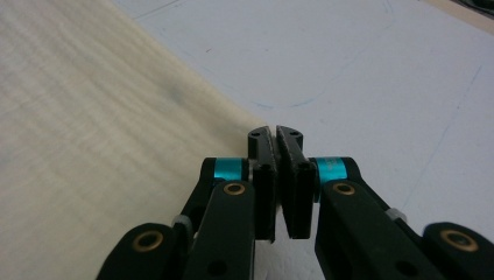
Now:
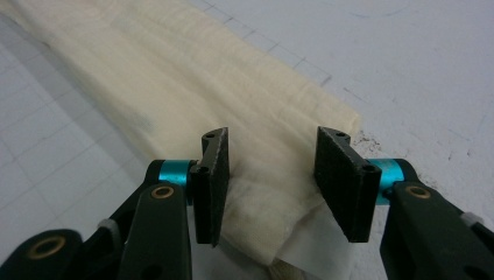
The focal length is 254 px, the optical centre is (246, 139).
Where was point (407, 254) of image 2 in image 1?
on the gripper
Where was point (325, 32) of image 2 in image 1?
[213, 127]
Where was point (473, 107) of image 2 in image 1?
hidden
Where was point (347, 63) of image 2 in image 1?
hidden
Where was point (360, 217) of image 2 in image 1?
on the gripper
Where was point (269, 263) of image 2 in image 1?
out of view
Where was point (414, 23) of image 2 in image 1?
[322, 119]
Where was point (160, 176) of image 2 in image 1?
on the gripper
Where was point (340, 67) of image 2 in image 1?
hidden
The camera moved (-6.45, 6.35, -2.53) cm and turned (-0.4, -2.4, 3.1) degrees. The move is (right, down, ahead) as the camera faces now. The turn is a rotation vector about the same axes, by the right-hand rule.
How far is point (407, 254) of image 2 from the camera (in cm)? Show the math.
In image 1: it moves with the camera, so can't triangulate
Estimated depth ≈ 5.8 cm
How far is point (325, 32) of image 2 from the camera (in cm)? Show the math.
In image 1: (213, 127)
Lens distortion: small
Without the rotation = (213, 127) rotated by (0.4, 2.4, -3.1) degrees = (223, 127)
Parallax in x = 223 - 325 = -102 px
Pixels from centre = 223 - 246 = -23 px
Depth = (focal length × move right - pixels from centre × move ahead) / parallax = (254 × (-6.45) - (-23) × (-2.53)) / (-102) = (-1638.3 - 58.19) / (-102) = -1696.49 / (-102) = 16.6 cm
